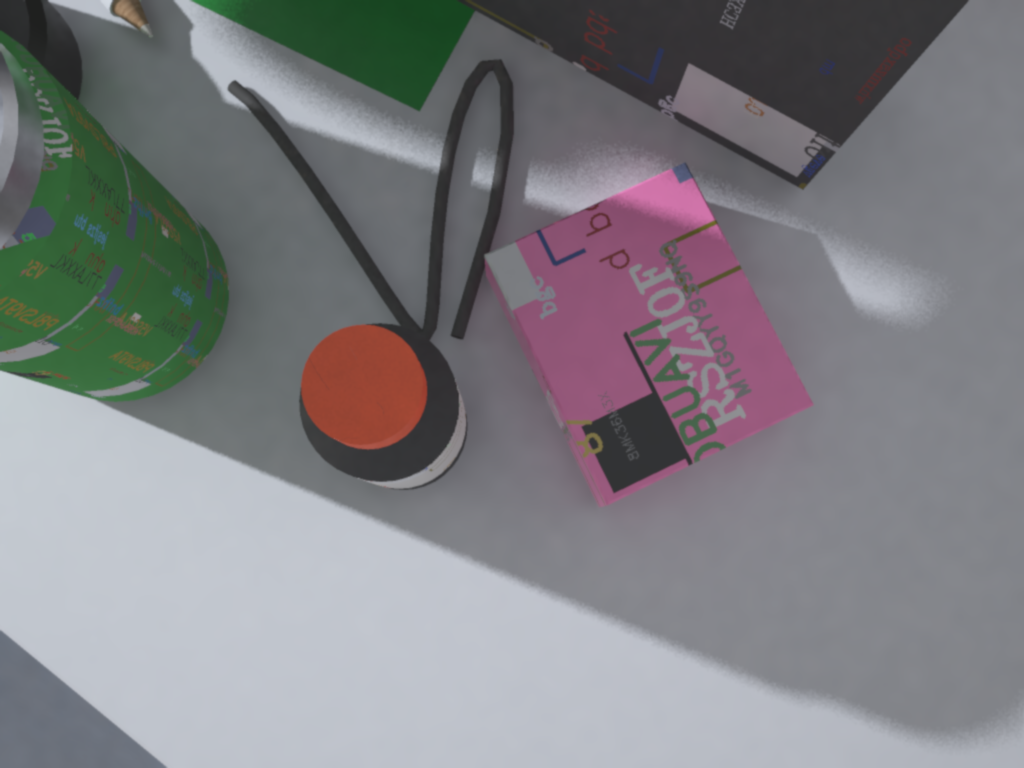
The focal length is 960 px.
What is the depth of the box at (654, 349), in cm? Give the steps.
Physical span ≈ 9.1 cm
Endpoints: (585, 208), (706, 456)
Span in pixels = sqrt((706 - 585)^2 + (456 - 208)^2) = 276 px
Distance from the camera = focal length * physical span / span in pixels = 960 * 9.1 / 276 = 31.7 cm
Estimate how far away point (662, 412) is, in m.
0.307
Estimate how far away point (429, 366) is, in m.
0.256
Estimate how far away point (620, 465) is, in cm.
30.5
